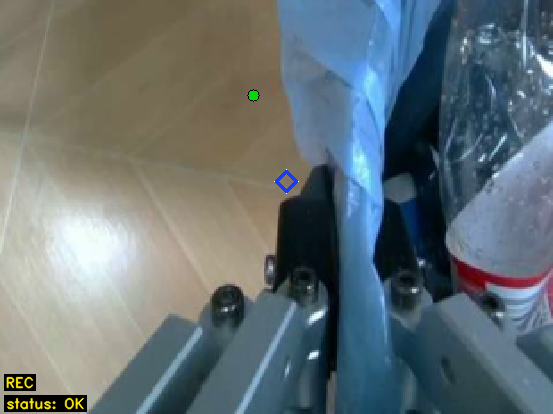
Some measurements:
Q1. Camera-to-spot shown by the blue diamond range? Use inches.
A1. 35.4in.

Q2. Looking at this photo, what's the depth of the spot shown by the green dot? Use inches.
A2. 35.8in.

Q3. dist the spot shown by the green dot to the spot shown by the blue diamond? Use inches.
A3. 6.9in.

